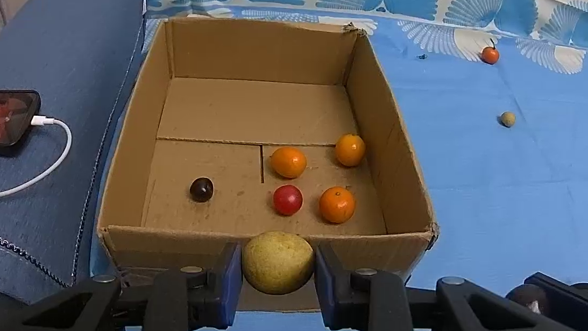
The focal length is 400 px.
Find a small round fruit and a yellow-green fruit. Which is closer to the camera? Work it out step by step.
Small round fruit: pixel (337, 205), depth ≈ 41.2 cm
Yellow-green fruit: pixel (277, 258), depth ≈ 13.2 cm
Compare the depths: 13.2 < 41.2
Closer: yellow-green fruit
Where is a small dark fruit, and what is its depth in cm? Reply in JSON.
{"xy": [202, 185], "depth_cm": 42.5}
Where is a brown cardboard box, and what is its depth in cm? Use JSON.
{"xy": [223, 91], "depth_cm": 56.7}
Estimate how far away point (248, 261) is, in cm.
13.4
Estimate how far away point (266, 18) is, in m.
0.75
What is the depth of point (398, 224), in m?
0.39
